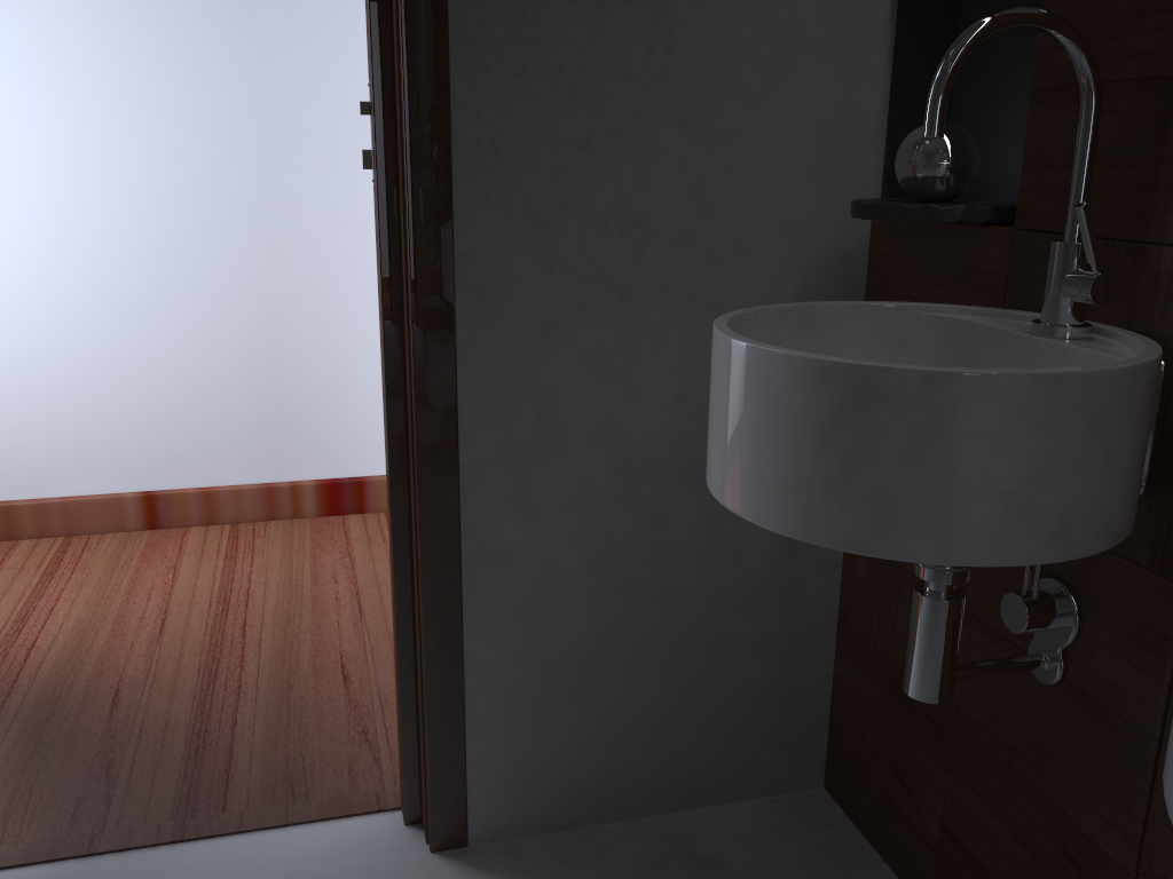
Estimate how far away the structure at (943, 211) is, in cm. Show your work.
Edges: (850, 208), (1014, 215)
Actual size ≈ 21.3 cm
Apparent size = √((1014 - 850)² + (215 - 208)²) = 164 px
Focal length ≈ 1020 px
Distance = focal length · actual size / apparent size = 1020 · 21.3 / 164 = 132.5 cm
